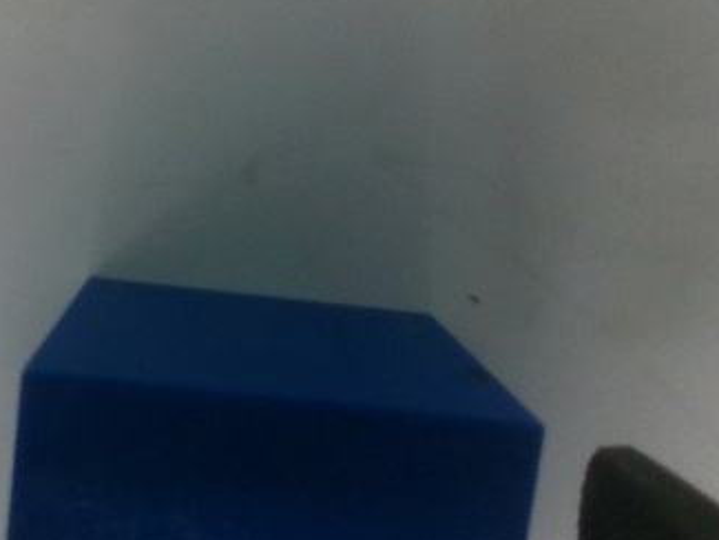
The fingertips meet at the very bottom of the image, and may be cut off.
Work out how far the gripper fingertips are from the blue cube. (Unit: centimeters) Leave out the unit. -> 2.1
